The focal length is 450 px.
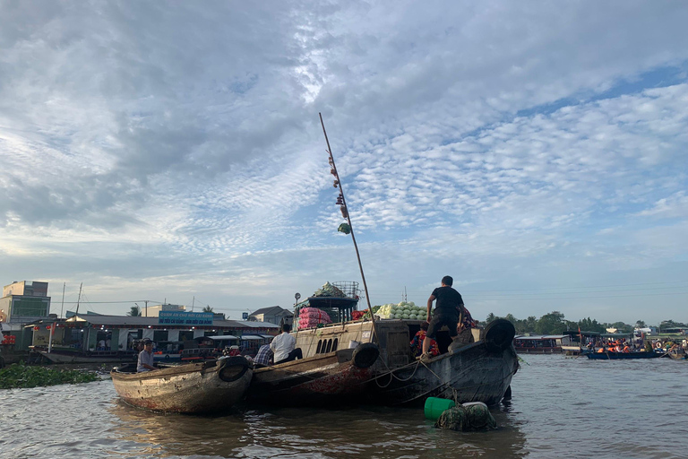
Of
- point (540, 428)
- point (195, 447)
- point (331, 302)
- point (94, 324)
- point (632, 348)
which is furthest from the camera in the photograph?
point (632, 348)

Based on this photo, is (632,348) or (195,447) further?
(632,348)

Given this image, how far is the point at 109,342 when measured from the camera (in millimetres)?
36125

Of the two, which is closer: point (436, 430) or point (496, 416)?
point (436, 430)

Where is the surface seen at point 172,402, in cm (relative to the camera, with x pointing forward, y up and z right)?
(1053, -401, -399)

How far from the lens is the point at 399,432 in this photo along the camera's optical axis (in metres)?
8.51

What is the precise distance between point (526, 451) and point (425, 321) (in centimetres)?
483

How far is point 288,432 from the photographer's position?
8789 millimetres

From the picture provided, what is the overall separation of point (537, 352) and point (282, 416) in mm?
51847

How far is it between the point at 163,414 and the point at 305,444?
4.93 m

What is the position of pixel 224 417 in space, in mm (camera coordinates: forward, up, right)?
(10508, -4358, -2777)

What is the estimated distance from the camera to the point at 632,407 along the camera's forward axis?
1209cm

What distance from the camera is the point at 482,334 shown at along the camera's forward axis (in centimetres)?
996

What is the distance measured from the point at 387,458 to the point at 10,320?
2222 inches

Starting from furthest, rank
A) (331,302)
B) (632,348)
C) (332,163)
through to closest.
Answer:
(632,348) > (331,302) > (332,163)

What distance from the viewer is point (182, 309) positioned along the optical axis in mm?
58250

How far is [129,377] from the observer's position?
11617 millimetres

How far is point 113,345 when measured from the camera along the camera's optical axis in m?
35.4

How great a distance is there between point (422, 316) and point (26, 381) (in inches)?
671

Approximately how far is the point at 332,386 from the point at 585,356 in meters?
42.0

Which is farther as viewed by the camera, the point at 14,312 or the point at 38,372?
the point at 14,312

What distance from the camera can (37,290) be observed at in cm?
5562

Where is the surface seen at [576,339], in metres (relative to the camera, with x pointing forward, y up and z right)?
(60.31, -14.63, 30.98)
